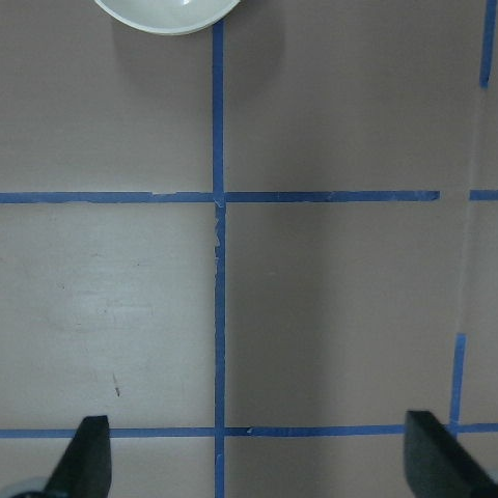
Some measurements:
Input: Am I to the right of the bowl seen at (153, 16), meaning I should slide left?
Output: yes
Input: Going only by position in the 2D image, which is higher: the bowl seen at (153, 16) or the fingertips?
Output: the bowl seen at (153, 16)
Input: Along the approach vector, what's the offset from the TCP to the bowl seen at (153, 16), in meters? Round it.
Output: 0.28 m
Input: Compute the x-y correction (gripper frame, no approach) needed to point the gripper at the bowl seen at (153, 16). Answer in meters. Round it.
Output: 0.07 m to the left, 0.23 m up
